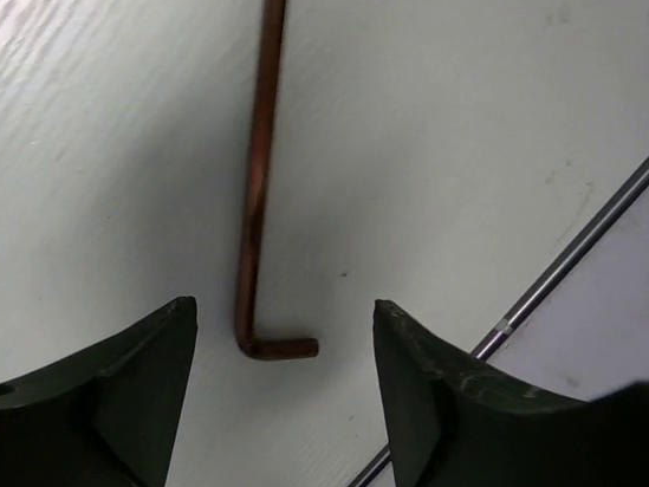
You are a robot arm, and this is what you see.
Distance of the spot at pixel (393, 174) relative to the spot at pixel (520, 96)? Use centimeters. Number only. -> 6.8
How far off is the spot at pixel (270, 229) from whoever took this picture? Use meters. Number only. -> 0.189
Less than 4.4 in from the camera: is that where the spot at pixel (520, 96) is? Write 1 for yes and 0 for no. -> 0
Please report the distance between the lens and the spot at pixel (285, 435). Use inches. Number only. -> 9.3
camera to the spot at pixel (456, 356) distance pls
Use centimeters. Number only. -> 9.6
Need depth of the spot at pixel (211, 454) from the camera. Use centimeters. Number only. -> 22.4
